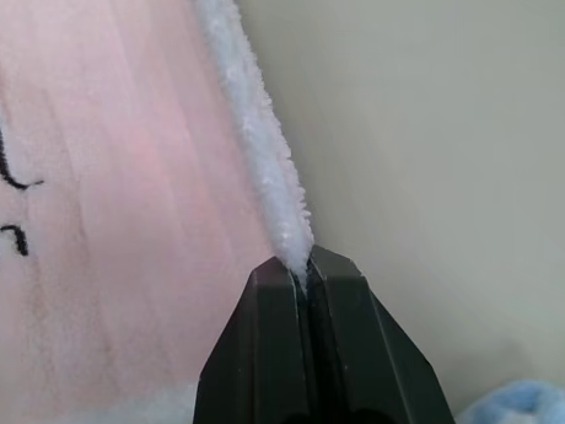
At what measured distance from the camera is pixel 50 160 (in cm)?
14.0

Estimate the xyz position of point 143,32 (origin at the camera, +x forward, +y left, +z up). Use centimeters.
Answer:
(15.8, 4.6, 5.9)

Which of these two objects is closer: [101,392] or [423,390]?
[423,390]

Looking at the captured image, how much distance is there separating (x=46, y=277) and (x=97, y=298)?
16mm

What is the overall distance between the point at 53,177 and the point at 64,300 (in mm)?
37

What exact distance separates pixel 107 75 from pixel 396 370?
0.426 ft

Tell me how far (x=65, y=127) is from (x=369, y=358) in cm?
12.0

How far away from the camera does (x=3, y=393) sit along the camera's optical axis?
119 mm

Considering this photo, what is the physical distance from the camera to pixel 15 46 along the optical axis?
0.492 feet

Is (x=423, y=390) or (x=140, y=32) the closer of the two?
(x=423, y=390)

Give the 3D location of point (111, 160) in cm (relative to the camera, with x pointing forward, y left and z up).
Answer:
(14.2, 5.1, 1.5)

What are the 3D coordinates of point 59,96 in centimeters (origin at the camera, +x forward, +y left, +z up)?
(14.7, 6.9, 3.6)

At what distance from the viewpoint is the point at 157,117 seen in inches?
5.84

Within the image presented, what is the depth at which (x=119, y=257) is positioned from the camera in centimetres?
13.3

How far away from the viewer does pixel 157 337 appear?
0.415ft

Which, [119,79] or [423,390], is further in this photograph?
[119,79]

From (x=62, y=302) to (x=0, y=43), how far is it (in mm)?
86

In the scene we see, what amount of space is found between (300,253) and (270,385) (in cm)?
3.0

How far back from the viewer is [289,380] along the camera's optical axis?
61mm

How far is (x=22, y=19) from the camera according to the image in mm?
153

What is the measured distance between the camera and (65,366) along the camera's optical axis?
0.122 meters
